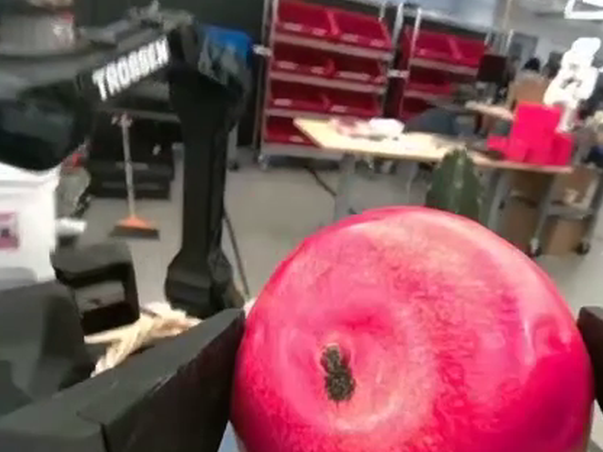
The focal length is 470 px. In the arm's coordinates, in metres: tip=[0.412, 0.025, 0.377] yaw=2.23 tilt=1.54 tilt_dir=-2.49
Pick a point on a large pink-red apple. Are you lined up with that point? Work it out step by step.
Large pink-red apple: pixel (415, 362)
Where the gripper would land if lowered straight down: (409, 325)
Gap right in the picture ≈ -0.002 m
Gap up in the picture ≈ -0.026 m
Picture right, in the arm's axes = (cos(yaw), sin(yaw)) = (cos(2.23), sin(2.23)) = (-0.612, 0.790)
Picture up, in the arm's axes = (-sin(yaw), cos(yaw)) = (-0.790, -0.612)
Move = gap right · picture right + gap up · picture up = -0.002 · (-0.612, 0.790) + (-0.026) · (-0.790, -0.612) = (0.022, 0.014) m
Goal = tip + move = (0.412, 0.025) + (0.022, 0.014) = (0.434, 0.039) m
Distance to move = √(0.022² + 0.014²) = 0.026 m
Lined up (within 0.02 m)? 0.026 ≥ 0.02, so no
